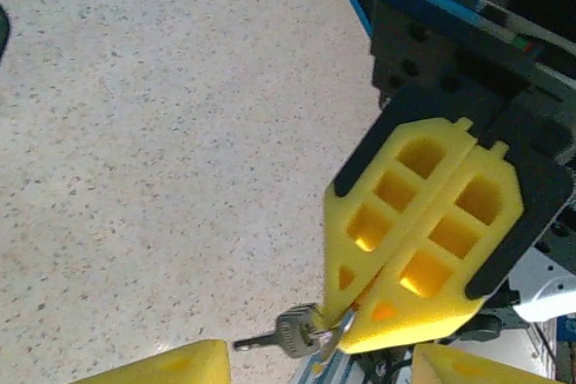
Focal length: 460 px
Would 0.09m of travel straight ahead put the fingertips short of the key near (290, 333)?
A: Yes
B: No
B: No
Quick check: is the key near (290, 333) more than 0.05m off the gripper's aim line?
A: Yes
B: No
B: No
